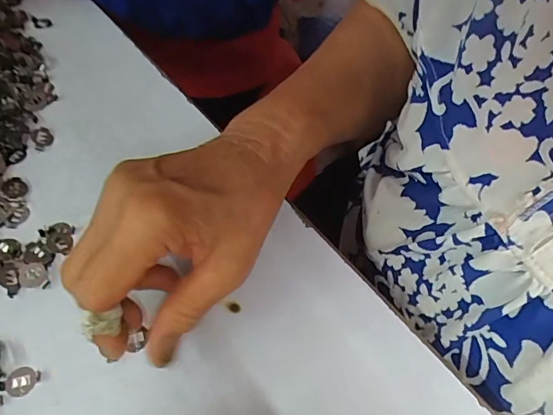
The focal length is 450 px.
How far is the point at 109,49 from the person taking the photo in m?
0.40

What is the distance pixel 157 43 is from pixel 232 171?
349 millimetres

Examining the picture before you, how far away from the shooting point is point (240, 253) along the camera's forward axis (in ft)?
0.73

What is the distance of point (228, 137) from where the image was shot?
249 mm

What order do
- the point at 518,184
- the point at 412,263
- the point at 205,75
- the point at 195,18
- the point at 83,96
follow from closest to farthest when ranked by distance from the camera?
the point at 518,184 < the point at 412,263 < the point at 83,96 < the point at 195,18 < the point at 205,75

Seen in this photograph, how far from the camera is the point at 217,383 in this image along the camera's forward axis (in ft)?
0.79

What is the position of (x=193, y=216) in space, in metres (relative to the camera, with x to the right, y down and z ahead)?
(-0.038, 0.004, 0.204)

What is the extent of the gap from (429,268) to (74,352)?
21.5 cm

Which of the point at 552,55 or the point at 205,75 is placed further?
the point at 205,75

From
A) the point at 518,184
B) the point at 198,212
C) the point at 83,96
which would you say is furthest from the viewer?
the point at 83,96

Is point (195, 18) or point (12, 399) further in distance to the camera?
point (195, 18)

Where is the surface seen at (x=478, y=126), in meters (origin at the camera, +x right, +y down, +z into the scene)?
(0.104, -0.041, 0.236)

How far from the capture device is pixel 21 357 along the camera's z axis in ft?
0.82

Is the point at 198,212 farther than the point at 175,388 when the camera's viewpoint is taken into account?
No

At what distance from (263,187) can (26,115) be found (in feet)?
0.78

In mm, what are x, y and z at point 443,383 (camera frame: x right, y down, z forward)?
(89, 95, 239)

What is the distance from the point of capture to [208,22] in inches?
19.33

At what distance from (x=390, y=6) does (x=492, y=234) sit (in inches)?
7.51

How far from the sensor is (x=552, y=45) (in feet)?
0.67

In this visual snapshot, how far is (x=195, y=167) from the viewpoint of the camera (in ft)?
0.73

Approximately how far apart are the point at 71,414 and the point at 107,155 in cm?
18.5

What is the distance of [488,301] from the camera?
24.7 centimetres

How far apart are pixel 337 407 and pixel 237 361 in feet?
0.19
